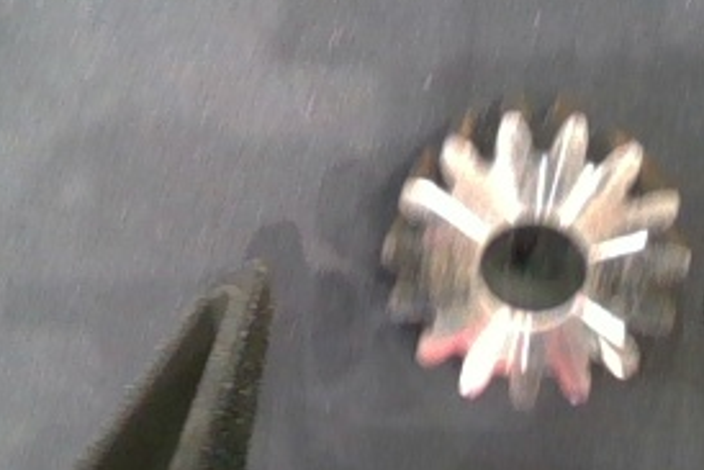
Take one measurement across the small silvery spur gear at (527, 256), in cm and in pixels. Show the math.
Real size ≈ 4.1 cm
Edge pixels: (394, 224), (673, 293)
Size in the image = √((673 − 394)² + (293 − 224)²) = 287 px
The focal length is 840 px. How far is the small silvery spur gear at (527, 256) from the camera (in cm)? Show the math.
Depth = focal length × real size / size in the image = 840 × 4.1 / 287 = 12.0 cm
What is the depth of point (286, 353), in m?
0.154
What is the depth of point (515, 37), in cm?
12.7
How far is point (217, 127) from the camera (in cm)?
13.8
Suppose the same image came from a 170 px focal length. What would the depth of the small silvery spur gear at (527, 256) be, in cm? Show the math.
Depth = focal length × real size / size in the image = 170 × 4.1 / 287 = 2.4 cm
